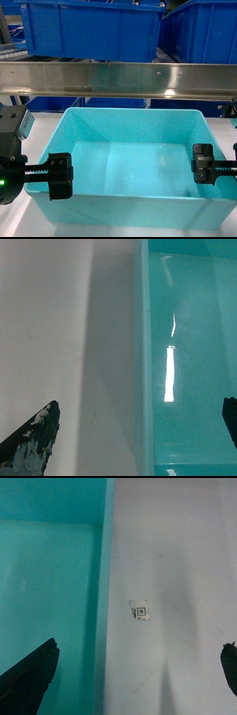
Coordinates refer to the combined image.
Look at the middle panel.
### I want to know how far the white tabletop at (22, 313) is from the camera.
The depth is 190 millimetres.

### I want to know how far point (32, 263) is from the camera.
The depth is 214 millimetres.

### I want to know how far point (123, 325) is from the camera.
The depth is 206 millimetres.

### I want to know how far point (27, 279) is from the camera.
The depth is 208 millimetres.

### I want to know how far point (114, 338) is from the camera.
The depth is 201 millimetres.

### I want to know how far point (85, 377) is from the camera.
The depth is 184 millimetres.

